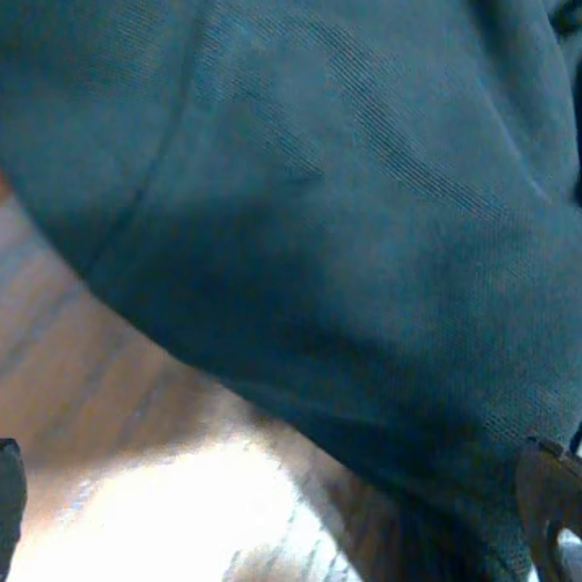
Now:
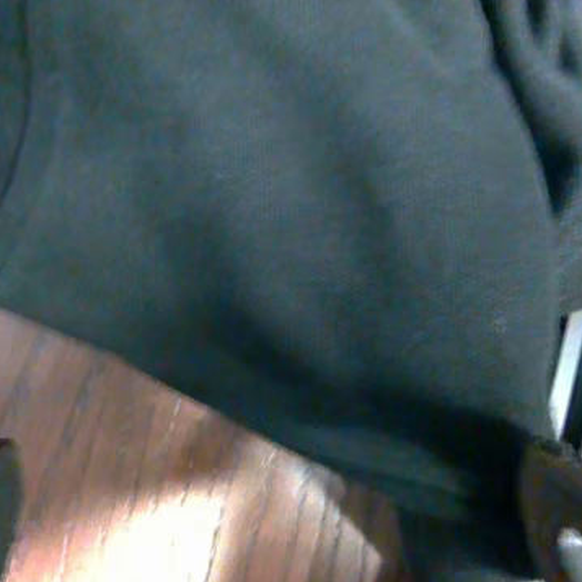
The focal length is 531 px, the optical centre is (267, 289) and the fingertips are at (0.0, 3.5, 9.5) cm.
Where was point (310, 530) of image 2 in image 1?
[319, 570]
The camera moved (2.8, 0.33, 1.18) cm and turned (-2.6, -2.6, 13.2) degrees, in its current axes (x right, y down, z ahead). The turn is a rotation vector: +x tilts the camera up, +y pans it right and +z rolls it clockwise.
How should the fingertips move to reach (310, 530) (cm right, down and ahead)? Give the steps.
Match in image 1: (319, 570)
Lens distortion: small
With the camera's turn undone = (319, 570) rotated by (2.6, 2.6, -13.2) degrees = (401, 521)
Disparity in x = 401 - 310 = 91 px
Pixels from centre = 401 - 267 = 134 px
Depth = (focal length * move right - pixels from centre * move ahead) / disparity = (531 * 2.8 - 134 * 1.18) / 91 = (1486.8 - 158.12) / 91 = 1328.68 / 91 = 14.6 cm
Right of the camera = (x - centre x) * depth / focal length = (310 - 267) * 14.6 / 531 = 1.2 cm
Down from the camera = (y - centre y) * depth / focal length = (530 - 289) * 14.6 / 531 = 6.6 cm
Offset = (right, down, depth) - fingertips = (1.2, 6.6, 14.6) - (0.0, 3.5, 9.5) = (1.2, 3.1, 5.1) cm
Is that point where the fingertips would close? no
